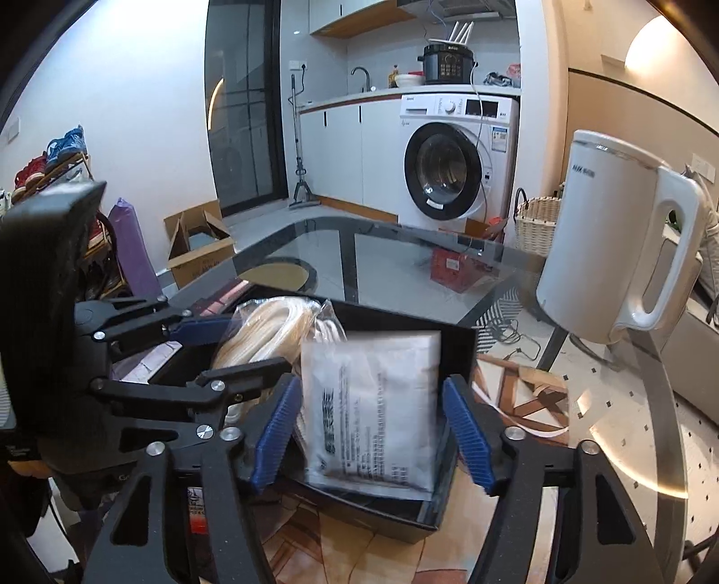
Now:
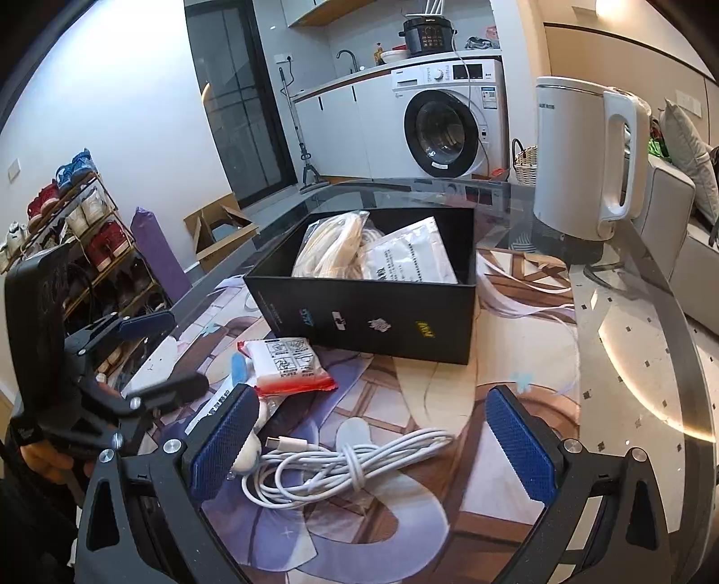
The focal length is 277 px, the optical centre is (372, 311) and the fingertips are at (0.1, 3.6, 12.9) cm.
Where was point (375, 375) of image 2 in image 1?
[296, 537]
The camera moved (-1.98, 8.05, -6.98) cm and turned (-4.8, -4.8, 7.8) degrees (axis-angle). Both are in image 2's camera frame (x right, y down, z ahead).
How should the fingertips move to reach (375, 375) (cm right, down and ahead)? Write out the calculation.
Same point in image 1: (296, 537)
Lens distortion: too large to triangulate
Depth by eye ≈ 20.5 cm
Right of the camera ≈ 0.2 cm
Down from the camera ≈ 4.9 cm
Offset = (right, down, depth) − fingertips = (0.2, 4.9, 20.5) − (0.1, 3.6, 12.9) = (0.1, 1.3, 7.6) cm
Is that point where the fingertips would close? no
